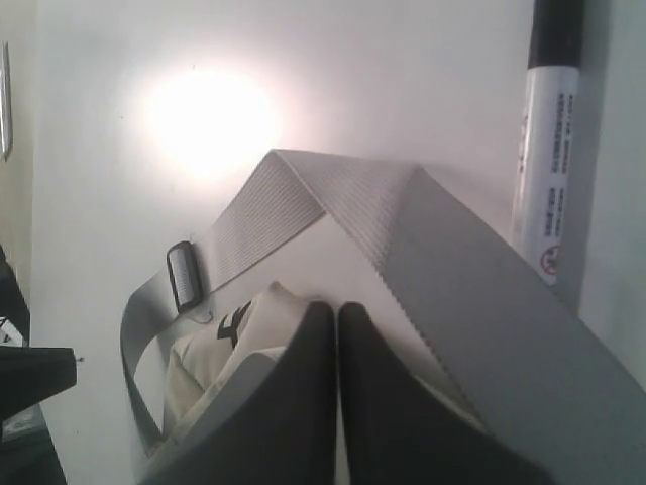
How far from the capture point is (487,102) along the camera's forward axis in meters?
0.162

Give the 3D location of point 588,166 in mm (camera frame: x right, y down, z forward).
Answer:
(73, -15, 138)

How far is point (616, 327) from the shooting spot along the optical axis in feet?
0.437

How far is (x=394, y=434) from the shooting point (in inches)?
2.61

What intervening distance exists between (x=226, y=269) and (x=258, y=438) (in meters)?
0.239

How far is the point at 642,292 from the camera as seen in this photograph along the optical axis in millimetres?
129

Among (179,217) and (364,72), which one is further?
(179,217)

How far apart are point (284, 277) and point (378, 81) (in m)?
0.108

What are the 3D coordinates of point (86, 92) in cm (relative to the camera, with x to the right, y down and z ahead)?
(-26.6, -14.5, 56.5)

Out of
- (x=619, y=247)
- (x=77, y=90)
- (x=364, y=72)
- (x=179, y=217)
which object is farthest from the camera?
(x=77, y=90)

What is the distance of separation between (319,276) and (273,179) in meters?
0.060

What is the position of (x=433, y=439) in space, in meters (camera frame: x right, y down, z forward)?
(0.014, 0.028, 0.065)

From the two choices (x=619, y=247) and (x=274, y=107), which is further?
(x=274, y=107)

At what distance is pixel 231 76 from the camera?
297 millimetres

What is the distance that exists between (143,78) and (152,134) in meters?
0.053

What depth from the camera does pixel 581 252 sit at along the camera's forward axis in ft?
0.459

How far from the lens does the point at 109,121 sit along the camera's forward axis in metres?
0.495

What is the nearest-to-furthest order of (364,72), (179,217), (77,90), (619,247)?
(619,247), (364,72), (179,217), (77,90)

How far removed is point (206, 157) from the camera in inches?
12.79

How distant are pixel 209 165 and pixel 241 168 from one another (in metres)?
0.042

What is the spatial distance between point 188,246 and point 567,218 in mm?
252

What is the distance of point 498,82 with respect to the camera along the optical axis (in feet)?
0.523

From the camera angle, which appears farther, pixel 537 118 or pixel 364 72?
pixel 364 72
